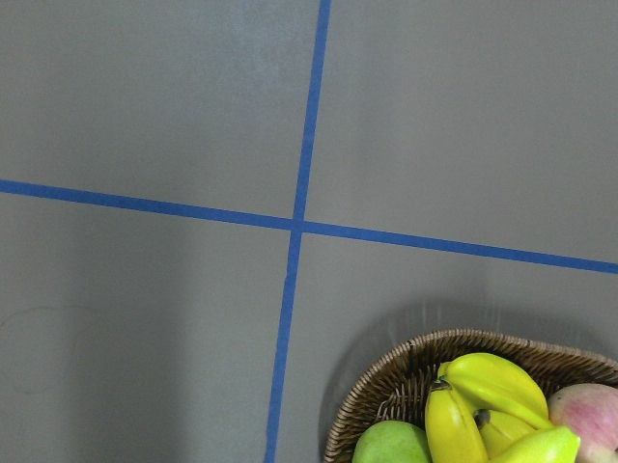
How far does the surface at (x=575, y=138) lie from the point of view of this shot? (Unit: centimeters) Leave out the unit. 41.8
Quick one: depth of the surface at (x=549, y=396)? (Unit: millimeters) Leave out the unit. 386
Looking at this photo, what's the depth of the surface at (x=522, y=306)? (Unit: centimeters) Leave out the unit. 40.9
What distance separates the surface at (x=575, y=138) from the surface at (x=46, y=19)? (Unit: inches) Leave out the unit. 18.7
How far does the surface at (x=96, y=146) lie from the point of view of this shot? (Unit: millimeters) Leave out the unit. 365
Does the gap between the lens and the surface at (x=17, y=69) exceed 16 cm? Yes
